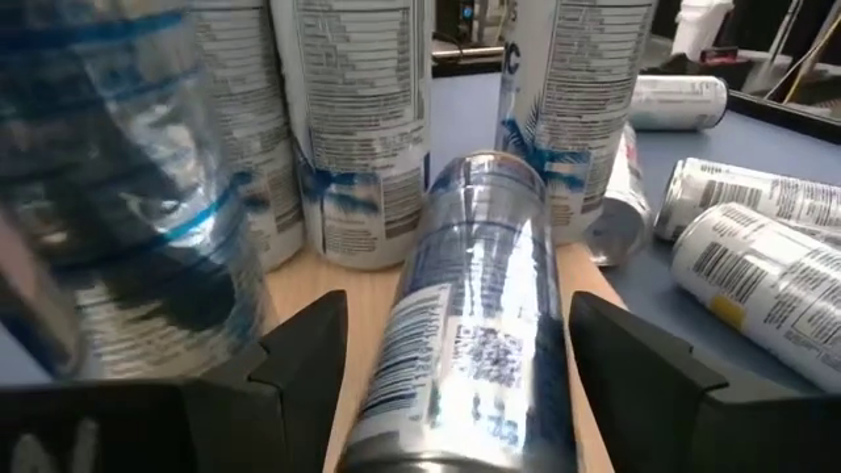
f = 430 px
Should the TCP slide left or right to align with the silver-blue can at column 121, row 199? Left
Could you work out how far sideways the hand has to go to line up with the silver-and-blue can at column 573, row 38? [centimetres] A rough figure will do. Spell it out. Five centimetres right
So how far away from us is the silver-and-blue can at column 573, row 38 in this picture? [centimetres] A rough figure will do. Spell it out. Sixteen centimetres
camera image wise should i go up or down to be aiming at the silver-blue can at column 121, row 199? Up
